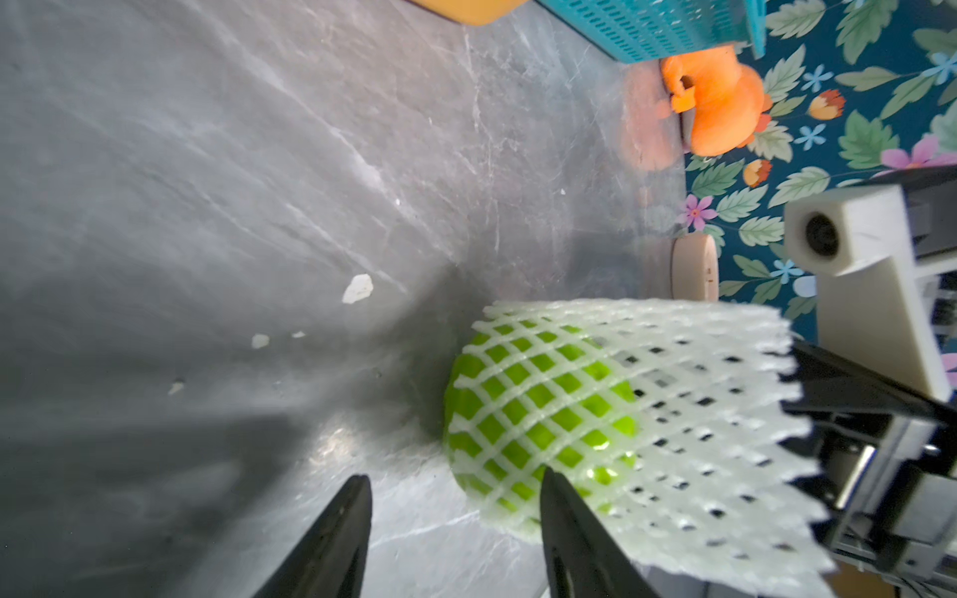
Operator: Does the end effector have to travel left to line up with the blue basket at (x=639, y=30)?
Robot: no
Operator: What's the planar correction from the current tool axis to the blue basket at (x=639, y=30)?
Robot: Move 13.7 centimetres right and 14.7 centimetres up.
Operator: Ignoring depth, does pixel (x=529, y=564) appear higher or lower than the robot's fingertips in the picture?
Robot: In the picture, pixel (x=529, y=564) appears lower than the robot's fingertips.
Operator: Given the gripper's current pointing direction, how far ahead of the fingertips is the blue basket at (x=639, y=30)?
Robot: The blue basket at (x=639, y=30) is 25.6 centimetres ahead.
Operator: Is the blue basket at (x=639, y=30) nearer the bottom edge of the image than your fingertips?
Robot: No.
